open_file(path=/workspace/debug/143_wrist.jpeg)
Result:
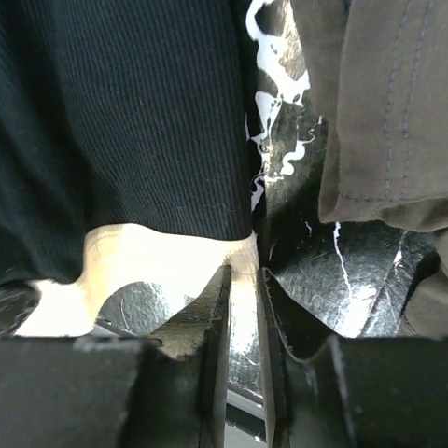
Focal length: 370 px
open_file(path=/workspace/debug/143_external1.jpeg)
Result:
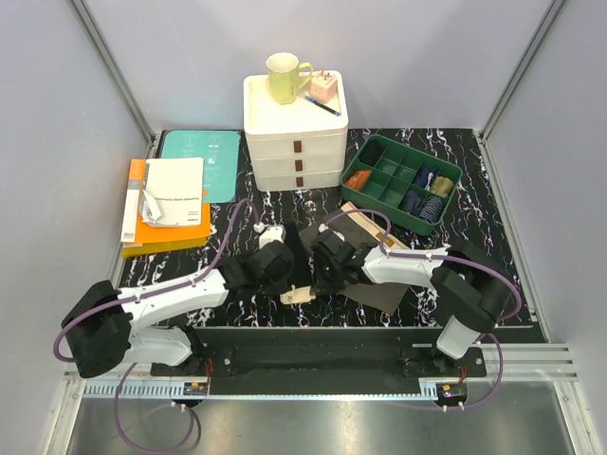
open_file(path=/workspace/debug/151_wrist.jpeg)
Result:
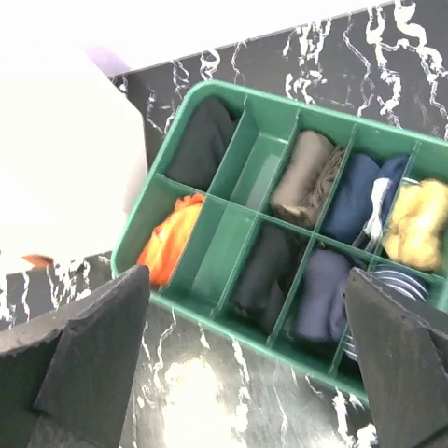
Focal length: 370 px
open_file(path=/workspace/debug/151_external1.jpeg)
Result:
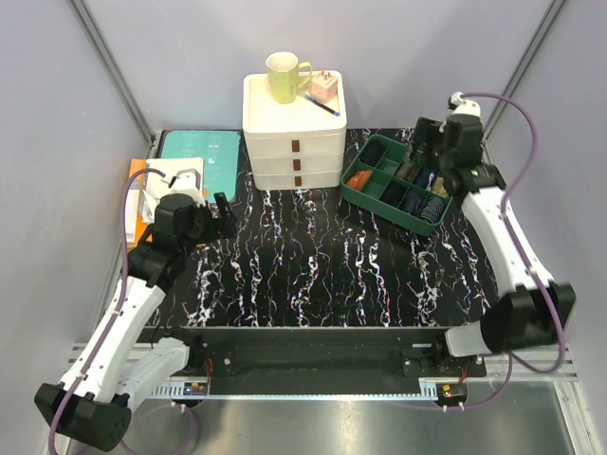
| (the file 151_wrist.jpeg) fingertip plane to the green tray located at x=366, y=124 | 21 centimetres |
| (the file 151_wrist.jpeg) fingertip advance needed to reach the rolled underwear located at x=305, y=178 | 20 centimetres |
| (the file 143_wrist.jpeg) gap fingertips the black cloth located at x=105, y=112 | 8 centimetres |
